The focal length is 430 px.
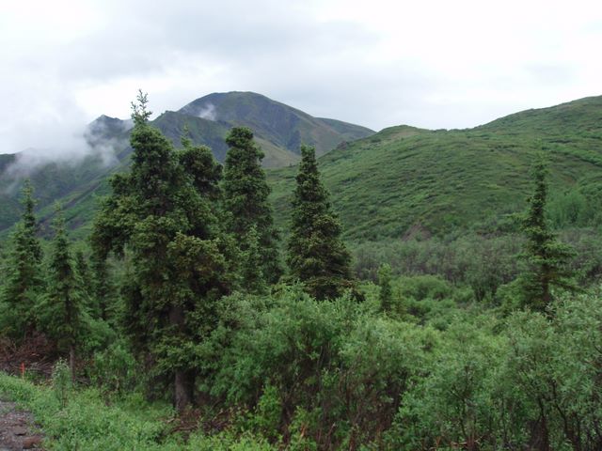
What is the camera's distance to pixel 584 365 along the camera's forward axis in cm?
679

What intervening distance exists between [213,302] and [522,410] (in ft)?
33.4

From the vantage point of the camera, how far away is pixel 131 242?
49.8ft

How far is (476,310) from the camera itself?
49.1 meters

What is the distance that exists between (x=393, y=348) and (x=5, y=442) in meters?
8.94

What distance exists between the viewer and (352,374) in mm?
10531

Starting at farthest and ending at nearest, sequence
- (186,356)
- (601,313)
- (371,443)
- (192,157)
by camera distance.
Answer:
(192,157), (186,356), (371,443), (601,313)

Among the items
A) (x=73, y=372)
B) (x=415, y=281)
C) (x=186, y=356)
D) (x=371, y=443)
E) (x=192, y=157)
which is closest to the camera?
(x=371, y=443)

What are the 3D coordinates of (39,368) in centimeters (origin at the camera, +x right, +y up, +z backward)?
(-1458, -798, -2402)

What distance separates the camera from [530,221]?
18891mm

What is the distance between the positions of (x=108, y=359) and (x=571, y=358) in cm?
2487

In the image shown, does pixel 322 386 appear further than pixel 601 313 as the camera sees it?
Yes

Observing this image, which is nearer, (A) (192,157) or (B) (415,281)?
(A) (192,157)

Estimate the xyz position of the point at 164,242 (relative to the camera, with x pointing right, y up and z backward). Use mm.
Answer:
(-4792, -609, -15109)

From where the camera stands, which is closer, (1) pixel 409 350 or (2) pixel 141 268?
(1) pixel 409 350

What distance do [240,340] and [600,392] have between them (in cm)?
932

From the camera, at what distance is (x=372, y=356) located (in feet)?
33.6

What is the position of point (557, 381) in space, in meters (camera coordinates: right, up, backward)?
(4.49, -2.75, -7.57)

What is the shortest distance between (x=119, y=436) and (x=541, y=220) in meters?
17.7

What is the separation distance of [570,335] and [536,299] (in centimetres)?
1230

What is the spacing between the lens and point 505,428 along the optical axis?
28.2ft

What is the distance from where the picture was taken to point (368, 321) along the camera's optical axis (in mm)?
10594

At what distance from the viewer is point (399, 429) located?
999 cm
